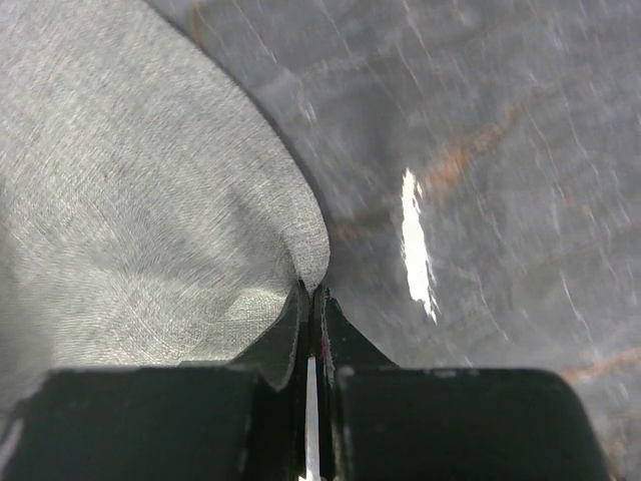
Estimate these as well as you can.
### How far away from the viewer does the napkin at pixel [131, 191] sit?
147 millimetres

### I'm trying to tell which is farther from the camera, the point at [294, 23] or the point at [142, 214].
The point at [142, 214]

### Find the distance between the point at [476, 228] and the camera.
143 millimetres

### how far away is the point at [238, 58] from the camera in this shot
132 millimetres

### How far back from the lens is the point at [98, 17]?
131 millimetres

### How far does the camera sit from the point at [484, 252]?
146 millimetres

